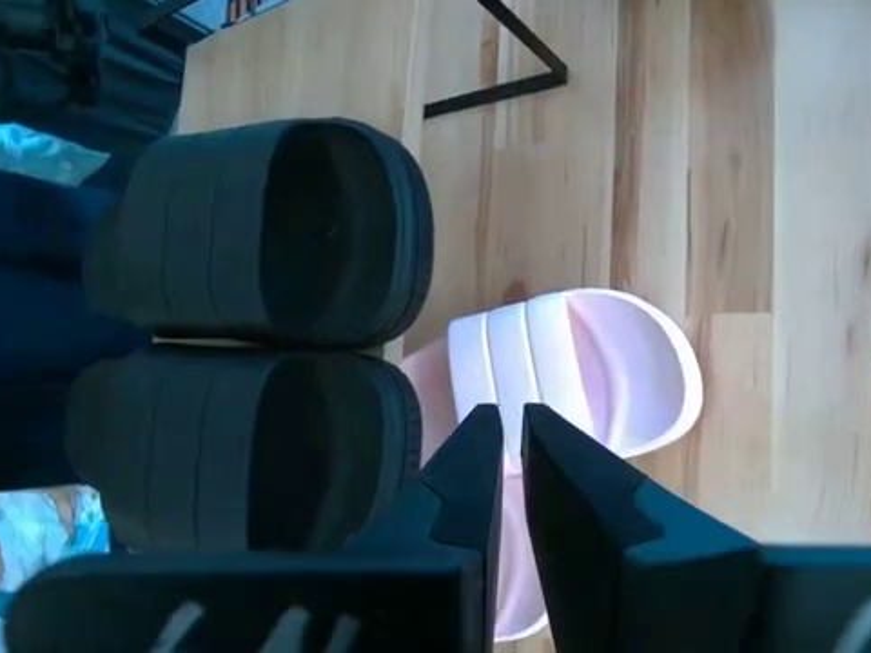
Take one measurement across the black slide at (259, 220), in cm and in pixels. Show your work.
Physical size ≈ 8.9 cm
Edges: (259, 124), (259, 340)
Size in pixels = 340 - 124 = 216 px
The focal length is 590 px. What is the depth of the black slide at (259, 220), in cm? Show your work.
Distance = focal length × physical size / size in pixels = 590 × 8.9 / 216 = 24.3 cm
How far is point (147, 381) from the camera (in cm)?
24.3
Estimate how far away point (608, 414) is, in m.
0.319
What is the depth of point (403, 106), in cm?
26.1
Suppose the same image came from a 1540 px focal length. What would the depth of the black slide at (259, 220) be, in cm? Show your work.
Distance = focal length × physical size / size in pixels = 1540 × 8.9 / 216 = 63.5 cm
